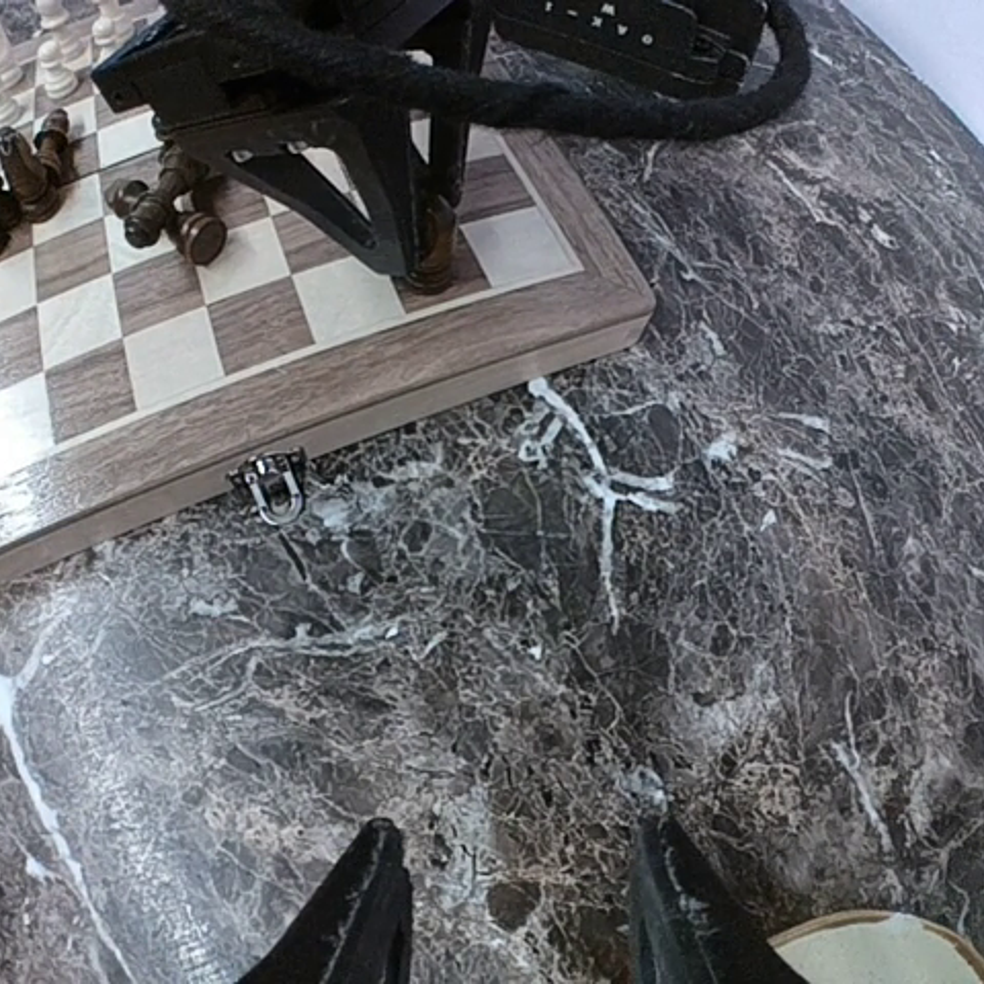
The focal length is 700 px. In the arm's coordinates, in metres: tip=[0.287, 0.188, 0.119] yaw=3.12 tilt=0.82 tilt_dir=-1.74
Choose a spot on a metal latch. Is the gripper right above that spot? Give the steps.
Metal latch: pixel (271, 480)
Where the gripper would land: (465, 800)
Error right in the image ≈ -0.064 m
Error up in the image ≈ 0.097 m
Image right, in the arm's axes = (cos(yaw), sin(yaw)) = (cos(3.12), sin(3.12)) = (-1.000, 0.022)
Image up, in the arm's axes = (-sin(yaw), cos(yaw)) = (-0.022, -1.000)
Move = error right * image right + error up * image up = -0.064 * (-1.000, 0.022) + 0.097 * (-0.022, -1.000) = (0.062, -0.098) m
New position = tip + move = (0.287, 0.188) + (0.062, -0.098) = (0.349, 0.090) m
Distance to move = sqrt(0.062^2 + (-0.098)^2) = 0.116 m
Lined up (within 0.02 m)? 0.116 >= 0.02, so no
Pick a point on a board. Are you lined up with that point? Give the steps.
Board: pixel (83, 388)
Where the gripper would land: (465, 800)
Error right in the image ≈ -0.130 m
Error up in the image ≈ 0.118 m
Image right, in the arm's axes = (cos(yaw), sin(yaw)) = (cos(3.12), sin(3.12)) = (-1.000, 0.022)
Image up, in the arm's axes = (-sin(yaw), cos(yaw)) = (-0.022, -1.000)
Move = error right * image right + error up * image up = -0.130 * (-1.000, 0.022) + 0.118 * (-0.022, -1.000) = (0.127, -0.121) m
New position = tip + move = (0.287, 0.188) + (0.127, -0.121) = (0.414, 0.067) m
Distance to move = sqrt(0.127^2 + (-0.121)^2) = 0.175 m
Lined up (within 0.02 m)? 0.175 >= 0.02, so no
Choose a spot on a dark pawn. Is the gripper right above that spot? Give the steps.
Dark pawn: pixel (1, 206)
Where the gripper would land: (465, 800)
Error right in the image ≈ -0.188 m
Error up in the image ≈ 0.191 m
Image right, in the arm's axes = (cos(yaw), sin(yaw)) = (cos(3.12), sin(3.12)) = (-1.000, 0.022)
Image up, in the arm's axes = (-sin(yaw), cos(yaw)) = (-0.022, -1.000)
Move = error right * image right + error up * image up = -0.188 * (-1.000, 0.022) + 0.191 * (-0.022, -1.000) = (0.184, -0.195) m
New position = tip + move = (0.287, 0.188) + (0.184, -0.195) = (0.471, -0.007) m
Distance to move = sqrt(0.184^2 + (-0.195)^2) = 0.268 m
Lined up (within 0.02 m)? 0.268 >= 0.02, so no
